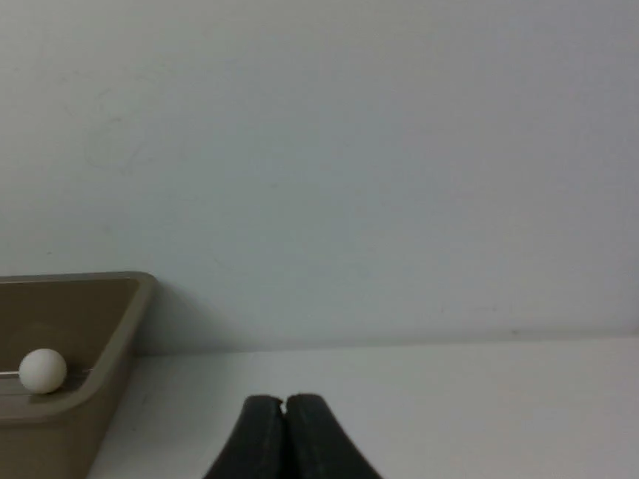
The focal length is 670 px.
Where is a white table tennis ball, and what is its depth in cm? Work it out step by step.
Position in the image: (42, 371)
Edges: (42, 348), (42, 393)
Size in the image = 393 − 348 = 45 px
Actual size ≈ 3.9 cm
Distance from the camera = focal length × actual size ÷ size in the image = 670 × 3.9 ÷ 45 = 58.1 cm
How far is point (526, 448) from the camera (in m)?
0.488
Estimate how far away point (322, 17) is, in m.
0.532
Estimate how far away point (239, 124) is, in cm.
57.2
